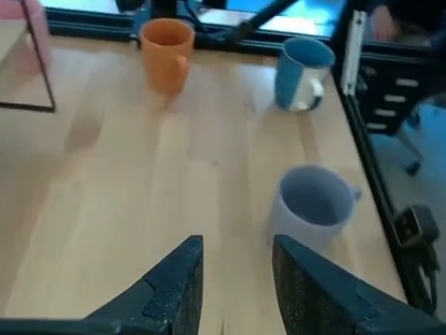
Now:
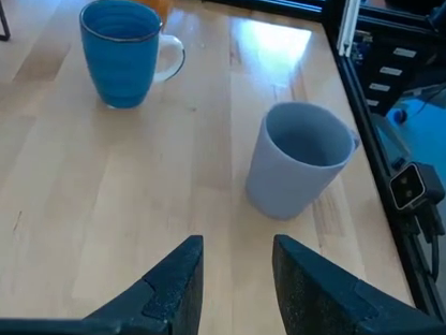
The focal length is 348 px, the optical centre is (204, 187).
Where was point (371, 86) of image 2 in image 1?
[377, 112]
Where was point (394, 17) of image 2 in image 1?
[394, 50]
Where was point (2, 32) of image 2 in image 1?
[49, 104]
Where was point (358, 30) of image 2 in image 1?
[361, 66]
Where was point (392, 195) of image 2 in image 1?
[395, 233]
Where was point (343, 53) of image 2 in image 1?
[347, 92]
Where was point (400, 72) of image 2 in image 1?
[404, 99]
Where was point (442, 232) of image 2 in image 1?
[438, 267]
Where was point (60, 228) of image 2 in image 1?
[116, 282]
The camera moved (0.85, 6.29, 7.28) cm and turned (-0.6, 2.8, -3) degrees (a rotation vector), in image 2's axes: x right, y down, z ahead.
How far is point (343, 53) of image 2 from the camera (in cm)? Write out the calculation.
Same point in image 1: (347, 92)
Lens distortion: small
Corrected for the turn = (347, 92) rotated by (0.6, -2.8, 3) degrees = (333, 97)
Parallax in y = 97 − 53 = 44 px
Pixels from centre = 97 − 187 = -90 px
Depth = (focal length × move down − pixels from centre × move ahead) ÷ parallax = (348 × 6.29 − (-90) × 7.28) ÷ 44 = (2188.92 − (-655.2)) ÷ 44 = 2844.12 ÷ 44 = 64.6 cm
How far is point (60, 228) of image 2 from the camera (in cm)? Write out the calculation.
Same point in image 1: (116, 282)
Lens distortion: small
Corrected for the turn = (116, 282) rotated by (0.6, -2.8, 3) degrees = (93, 274)
Parallax in y = 274 − 228 = 46 px
Pixels from centre = 274 − 187 = 87 px
Depth = (focal length × move down − pixels from centre × move ahead) ÷ parallax = (348 × 6.29 − 87 × 7.28) ÷ 46 = (2188.92 − 633.36) ÷ 46 = 1555.56 ÷ 46 = 33.8 cm
